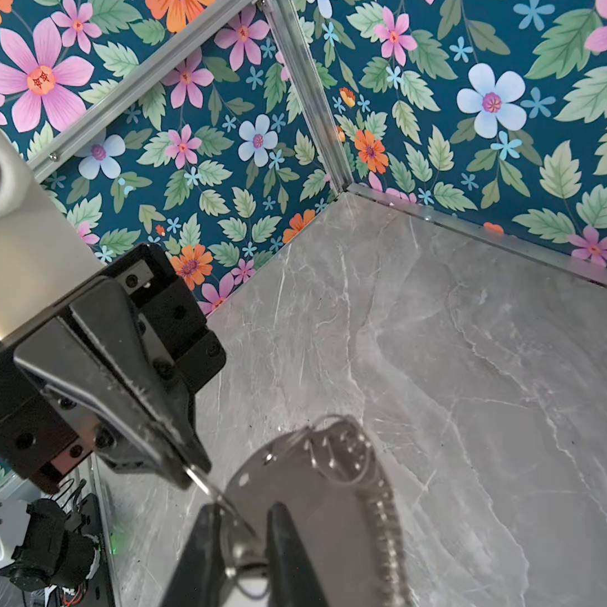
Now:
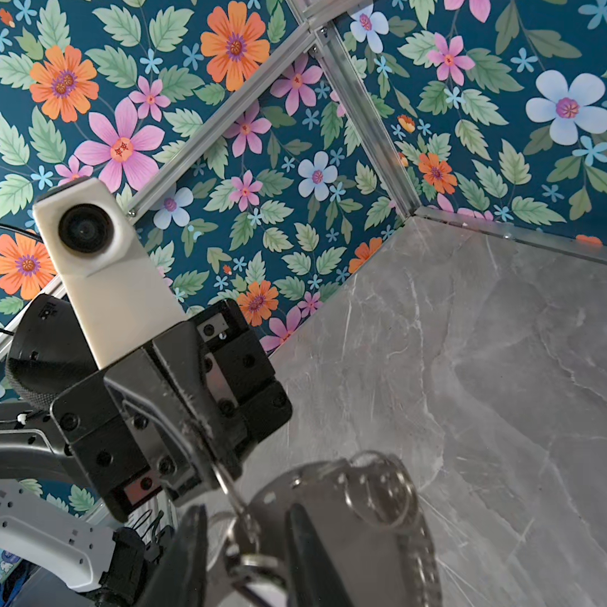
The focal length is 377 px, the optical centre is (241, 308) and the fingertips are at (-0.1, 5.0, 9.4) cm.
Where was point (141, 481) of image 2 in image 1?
[70, 451]
